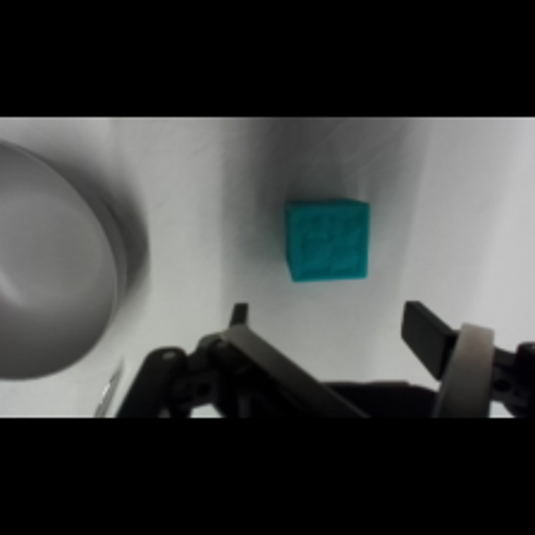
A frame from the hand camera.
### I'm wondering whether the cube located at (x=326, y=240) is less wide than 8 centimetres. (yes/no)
yes

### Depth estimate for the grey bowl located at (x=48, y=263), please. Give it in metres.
0.252 metres

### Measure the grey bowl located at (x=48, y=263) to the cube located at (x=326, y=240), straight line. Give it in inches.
9.4 inches

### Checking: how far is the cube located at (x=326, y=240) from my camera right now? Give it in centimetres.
20.2 centimetres

